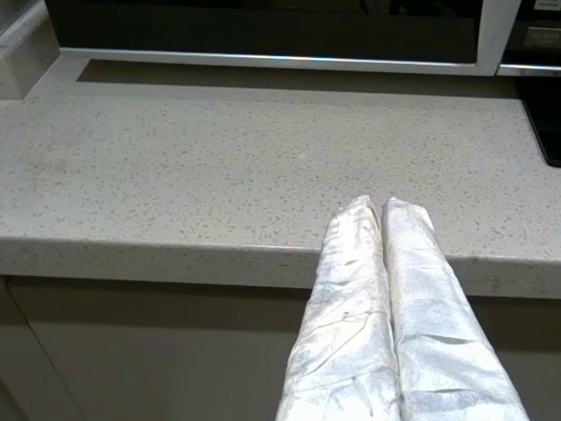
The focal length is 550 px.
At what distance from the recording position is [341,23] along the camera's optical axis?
1.472 feet

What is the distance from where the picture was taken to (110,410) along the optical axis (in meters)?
0.549

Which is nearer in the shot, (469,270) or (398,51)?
(469,270)

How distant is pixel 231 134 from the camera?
1.466 feet

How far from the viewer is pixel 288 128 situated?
0.452 meters

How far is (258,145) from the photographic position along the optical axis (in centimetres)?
43.4

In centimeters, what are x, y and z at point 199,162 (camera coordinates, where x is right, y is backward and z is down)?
(-6.0, -41.8, -3.5)

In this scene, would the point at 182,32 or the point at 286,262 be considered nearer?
the point at 286,262

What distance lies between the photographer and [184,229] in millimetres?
363

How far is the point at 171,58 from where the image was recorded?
484 mm

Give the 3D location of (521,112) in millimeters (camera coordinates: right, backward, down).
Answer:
(209, -463, -85)

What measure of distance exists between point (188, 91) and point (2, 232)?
0.201 metres

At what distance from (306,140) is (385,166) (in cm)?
6.9

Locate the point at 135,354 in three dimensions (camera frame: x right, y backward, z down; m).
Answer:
(-0.123, -0.469, 0.123)

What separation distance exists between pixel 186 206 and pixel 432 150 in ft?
0.634

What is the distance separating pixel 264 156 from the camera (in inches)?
16.64

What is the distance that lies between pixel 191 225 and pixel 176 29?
19.2cm

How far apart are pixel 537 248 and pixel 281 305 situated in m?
0.182

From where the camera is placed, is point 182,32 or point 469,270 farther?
point 182,32

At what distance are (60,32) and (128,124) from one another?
10.2cm

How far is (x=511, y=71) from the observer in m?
0.452
